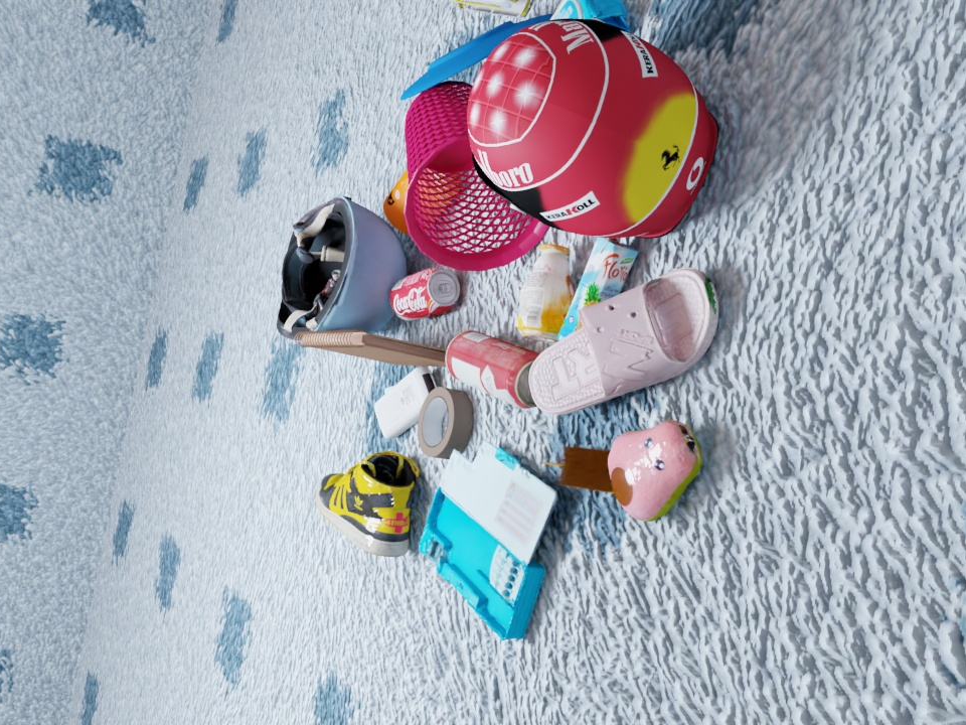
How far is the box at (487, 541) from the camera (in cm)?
109.3
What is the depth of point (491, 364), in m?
1.07
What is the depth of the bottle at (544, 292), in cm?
105.2
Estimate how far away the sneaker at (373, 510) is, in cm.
132.1
